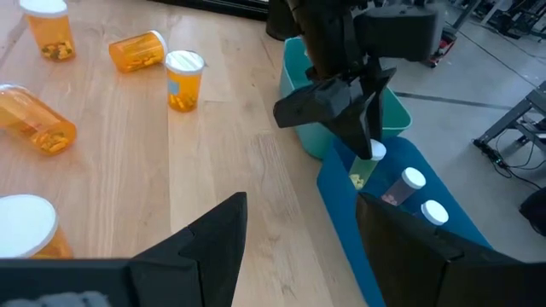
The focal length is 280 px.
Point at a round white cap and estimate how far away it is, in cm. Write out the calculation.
Location: (412, 176)
Opposite edges: (405, 169), (421, 186)
Size in pixels = √((421 - 405)² + (186 - 169)²) = 23 px
Physical size ≈ 2.5 cm
Distance = focal length × physical size / size in pixels = 280 × 2.5 / 23 = 30.4 cm
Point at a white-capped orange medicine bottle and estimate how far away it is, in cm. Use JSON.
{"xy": [46, 13], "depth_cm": 31.9}
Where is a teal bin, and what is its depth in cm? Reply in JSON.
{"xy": [316, 136], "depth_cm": 34.5}
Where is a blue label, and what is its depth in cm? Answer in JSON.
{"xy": [173, 85], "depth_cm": 33.8}
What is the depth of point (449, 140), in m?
2.237
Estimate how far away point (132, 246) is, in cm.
23.9
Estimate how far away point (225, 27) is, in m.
0.565
